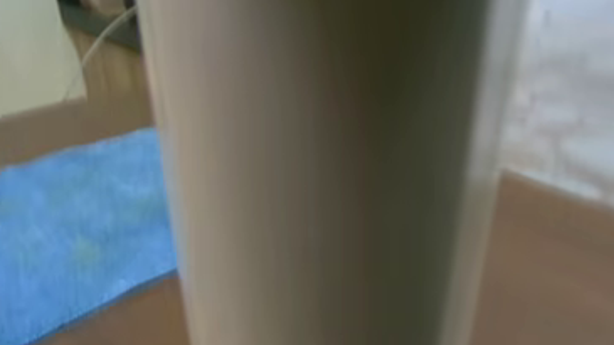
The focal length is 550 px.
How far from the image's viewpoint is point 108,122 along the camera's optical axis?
2.486ft

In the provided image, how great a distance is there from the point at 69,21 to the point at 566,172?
186.3 cm

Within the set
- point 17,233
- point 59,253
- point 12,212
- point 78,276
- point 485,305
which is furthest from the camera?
point 12,212

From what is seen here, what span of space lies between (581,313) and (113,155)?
515 millimetres

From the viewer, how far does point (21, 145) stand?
0.697 m

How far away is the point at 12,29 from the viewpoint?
177.6 cm

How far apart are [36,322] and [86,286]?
0.150ft

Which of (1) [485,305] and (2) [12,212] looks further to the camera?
(2) [12,212]

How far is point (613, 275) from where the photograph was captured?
1.331 feet

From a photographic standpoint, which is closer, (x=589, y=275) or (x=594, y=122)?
(x=589, y=275)

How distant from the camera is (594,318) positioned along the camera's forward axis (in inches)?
14.30

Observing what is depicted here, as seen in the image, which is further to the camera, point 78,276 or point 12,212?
point 12,212

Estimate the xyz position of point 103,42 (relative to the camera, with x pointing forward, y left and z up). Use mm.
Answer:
(1984, 713, 452)

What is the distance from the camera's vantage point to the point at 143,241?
477 mm

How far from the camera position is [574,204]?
0.501 m

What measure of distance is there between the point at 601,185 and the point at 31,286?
1.628 feet

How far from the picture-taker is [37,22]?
184.0 centimetres

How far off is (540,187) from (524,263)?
5.36 inches

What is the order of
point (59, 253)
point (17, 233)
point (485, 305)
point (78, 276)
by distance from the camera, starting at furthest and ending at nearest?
point (17, 233)
point (59, 253)
point (78, 276)
point (485, 305)

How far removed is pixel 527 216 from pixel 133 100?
1.943ft

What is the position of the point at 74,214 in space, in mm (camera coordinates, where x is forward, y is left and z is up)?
(526, 220, -40)

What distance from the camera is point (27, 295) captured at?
0.416 m

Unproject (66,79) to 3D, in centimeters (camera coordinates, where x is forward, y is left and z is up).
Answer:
(197.4, 84.1, 32.1)
